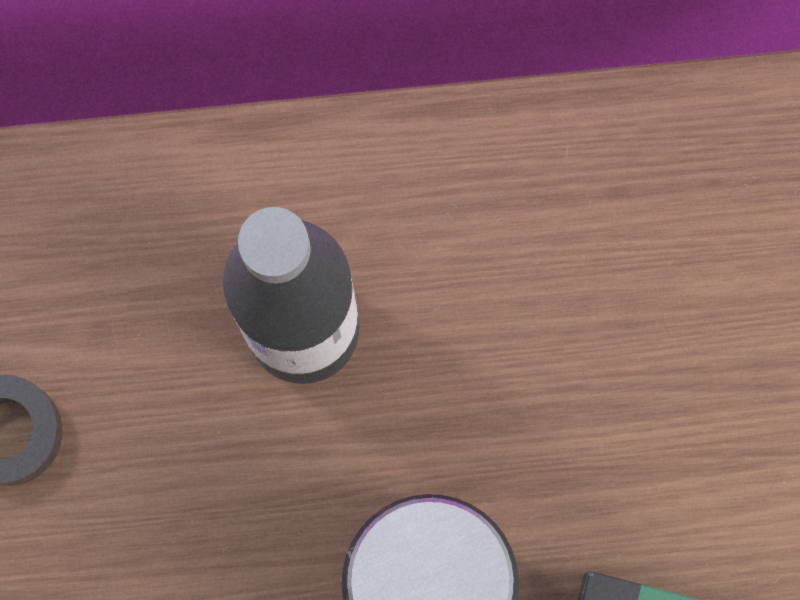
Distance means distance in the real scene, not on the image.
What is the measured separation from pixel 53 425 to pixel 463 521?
244 millimetres

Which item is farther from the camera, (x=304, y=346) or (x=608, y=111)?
(x=608, y=111)

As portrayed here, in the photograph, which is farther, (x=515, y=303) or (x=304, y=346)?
(x=515, y=303)

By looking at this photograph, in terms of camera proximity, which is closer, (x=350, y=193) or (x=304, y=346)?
(x=304, y=346)

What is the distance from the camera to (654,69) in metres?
1.153

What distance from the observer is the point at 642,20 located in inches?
56.79

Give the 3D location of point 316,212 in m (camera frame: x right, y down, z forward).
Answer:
(-0.045, -0.047, 1.142)

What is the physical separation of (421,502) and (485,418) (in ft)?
0.471

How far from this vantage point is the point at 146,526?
3.653ft

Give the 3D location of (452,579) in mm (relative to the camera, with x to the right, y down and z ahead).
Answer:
(24, 129, 979)

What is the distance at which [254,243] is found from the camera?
0.903 meters

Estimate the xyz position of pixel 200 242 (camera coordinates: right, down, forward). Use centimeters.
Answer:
(-10.7, -3.1, 113.9)

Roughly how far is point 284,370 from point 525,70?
1.706ft

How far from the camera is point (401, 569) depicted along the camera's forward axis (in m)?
0.981

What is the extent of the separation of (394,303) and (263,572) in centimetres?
15.8

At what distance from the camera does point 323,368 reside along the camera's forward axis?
3.572ft

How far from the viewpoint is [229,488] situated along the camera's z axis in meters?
1.116

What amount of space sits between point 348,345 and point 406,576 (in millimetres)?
153

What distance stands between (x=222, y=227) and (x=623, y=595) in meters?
0.289

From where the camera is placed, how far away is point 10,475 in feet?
3.608

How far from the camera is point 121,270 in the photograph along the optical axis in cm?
113.7
